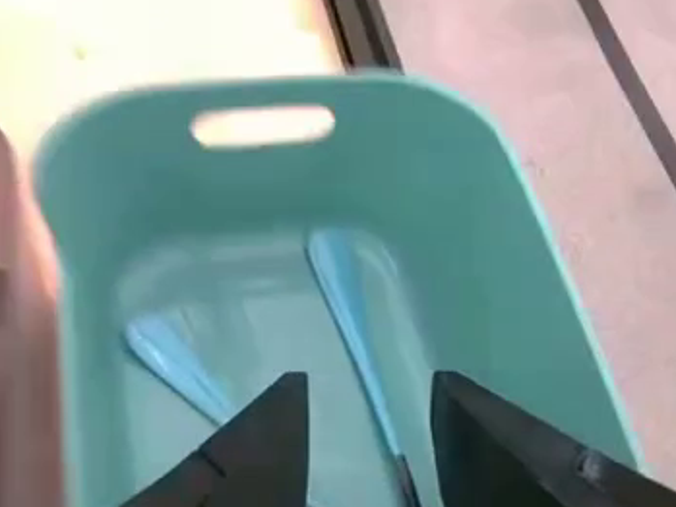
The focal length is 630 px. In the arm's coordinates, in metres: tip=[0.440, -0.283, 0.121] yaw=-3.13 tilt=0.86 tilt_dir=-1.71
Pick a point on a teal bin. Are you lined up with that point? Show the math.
Teal bin: at (181, 217)
Going straight down, the gripper lands at: (278, 502)
Error right in the picture ~ -0.041 m
Error up in the picture ~ 0.092 m
Picture right, in the arm's axes = (cos(yaw), sin(yaw)) = (cos(-3.13), sin(-3.13)) = (-1.000, -0.012)
Picture up, in the arm's axes = (-sin(yaw), cos(yaw)) = (0.012, -1.000)
Move = error right * picture right + error up * picture up = -0.041 * (-1.000, -0.012) + 0.092 * (0.012, -1.000) = (0.042, -0.092) m
New position = tip + move = (0.440, -0.283) + (0.042, -0.092) = (0.482, -0.375) m
Length of the move = sqrt(0.042**2 + (-0.092)**2) = 0.101 m
Lined up (within 0.02 m)? 0.101 >= 0.02, so no
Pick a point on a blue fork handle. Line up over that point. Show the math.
Blue fork handle: at (332, 258)
Going straight down, the gripper lands at: (278, 502)
Error right in the picture ~ 0.017 m
Error up in the picture ~ 0.091 m
Picture right, in the arm's axes = (cos(yaw), sin(yaw)) = (cos(-3.13), sin(-3.13)) = (-1.000, -0.012)
Picture up, in the arm's axes = (-sin(yaw), cos(yaw)) = (0.012, -1.000)
Move = error right * picture right + error up * picture up = 0.017 * (-1.000, -0.012) + 0.091 * (0.012, -1.000) = (-0.016, -0.091) m
New position = tip + move = (0.440, -0.283) + (-0.016, -0.091) = (0.424, -0.374) m
Length of the move = sqrt((-0.016)**2 + (-0.091)**2) = 0.092 m
Lined up already (within 0.02 m)? 0.092 >= 0.02, so no
